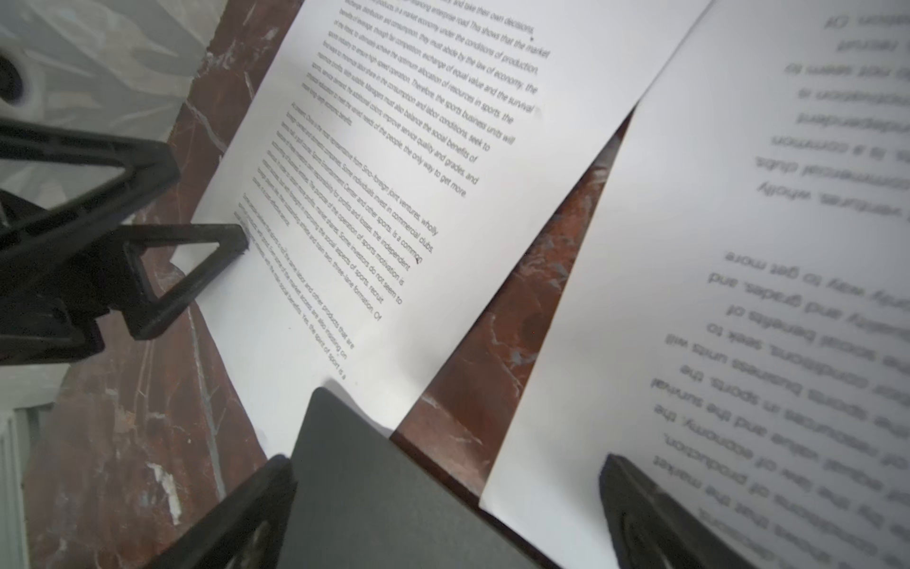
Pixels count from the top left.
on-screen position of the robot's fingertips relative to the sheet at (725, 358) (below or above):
below
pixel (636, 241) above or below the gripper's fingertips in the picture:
above
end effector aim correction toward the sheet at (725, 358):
0.077 metres to the right / 0.032 metres up
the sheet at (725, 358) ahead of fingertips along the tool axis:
0.007 metres
